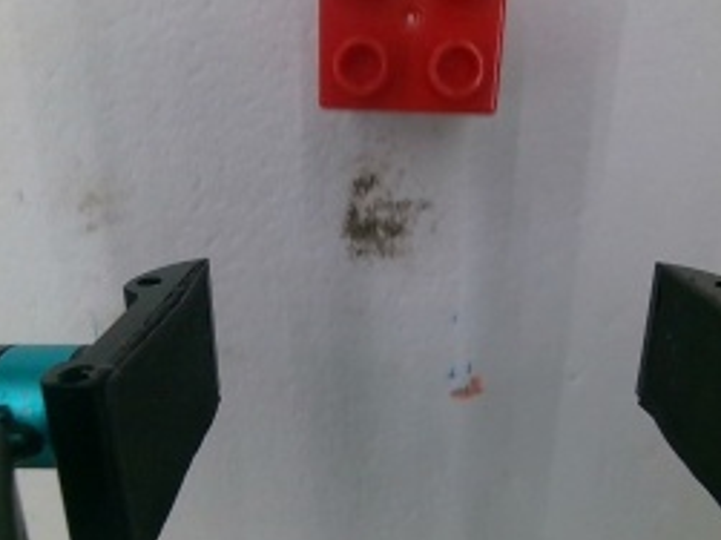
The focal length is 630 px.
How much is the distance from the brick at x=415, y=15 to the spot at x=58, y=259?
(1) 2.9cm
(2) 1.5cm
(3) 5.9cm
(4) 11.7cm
4
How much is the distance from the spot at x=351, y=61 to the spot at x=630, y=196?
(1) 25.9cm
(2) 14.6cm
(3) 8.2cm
3
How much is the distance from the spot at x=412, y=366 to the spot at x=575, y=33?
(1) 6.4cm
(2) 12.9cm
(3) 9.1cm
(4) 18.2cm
3
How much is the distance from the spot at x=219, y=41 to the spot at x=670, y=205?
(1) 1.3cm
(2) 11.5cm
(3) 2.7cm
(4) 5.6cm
2
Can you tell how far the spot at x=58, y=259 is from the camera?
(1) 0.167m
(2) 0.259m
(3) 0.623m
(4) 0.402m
1
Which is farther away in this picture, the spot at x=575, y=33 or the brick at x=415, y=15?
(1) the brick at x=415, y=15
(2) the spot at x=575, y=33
2
